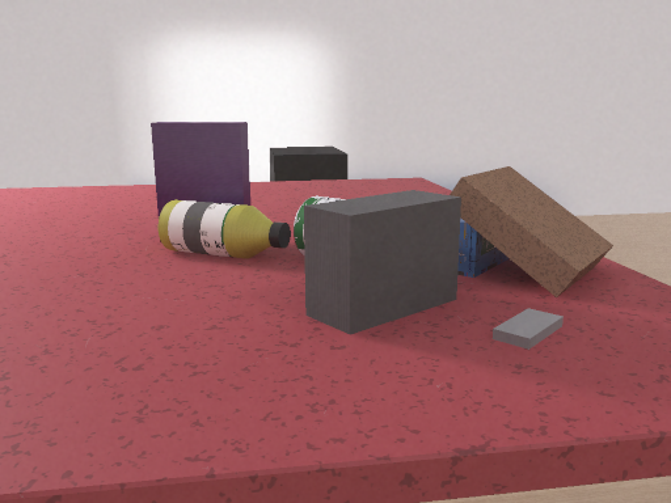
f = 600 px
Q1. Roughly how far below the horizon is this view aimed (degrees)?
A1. 14°

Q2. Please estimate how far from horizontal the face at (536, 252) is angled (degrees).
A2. 90°

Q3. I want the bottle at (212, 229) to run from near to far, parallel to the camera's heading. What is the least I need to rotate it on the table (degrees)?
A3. 66°

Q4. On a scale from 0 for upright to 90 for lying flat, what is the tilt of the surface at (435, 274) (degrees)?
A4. 0°

